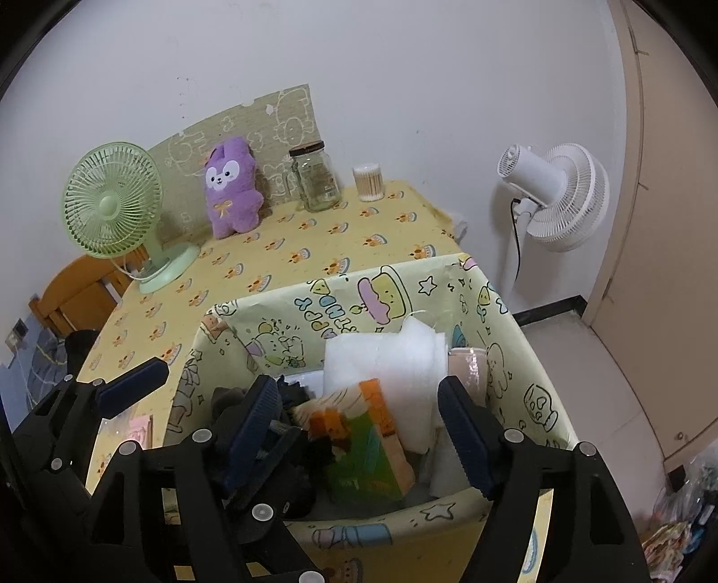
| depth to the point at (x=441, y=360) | 148mm |
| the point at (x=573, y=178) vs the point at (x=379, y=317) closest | The point at (x=379, y=317) |
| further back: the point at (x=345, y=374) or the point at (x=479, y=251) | The point at (x=479, y=251) |
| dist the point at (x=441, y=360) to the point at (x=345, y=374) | 60mm |
